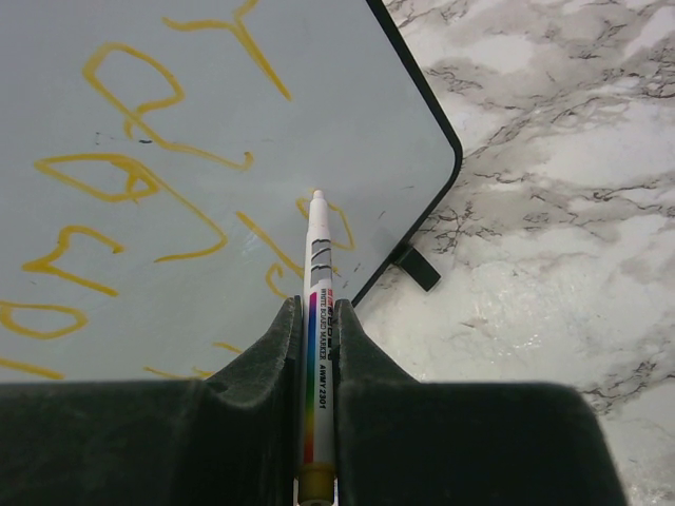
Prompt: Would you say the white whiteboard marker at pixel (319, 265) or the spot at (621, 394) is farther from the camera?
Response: My answer is the spot at (621, 394).

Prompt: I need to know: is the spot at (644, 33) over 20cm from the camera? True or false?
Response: True

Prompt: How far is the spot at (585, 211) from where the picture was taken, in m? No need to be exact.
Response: Estimated at 0.24m.

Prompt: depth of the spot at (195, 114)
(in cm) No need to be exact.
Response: Its depth is about 14cm.

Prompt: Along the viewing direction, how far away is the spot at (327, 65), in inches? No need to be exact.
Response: It's roughly 6in from the lens.

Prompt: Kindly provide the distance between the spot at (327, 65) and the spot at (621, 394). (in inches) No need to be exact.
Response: About 8in apart.

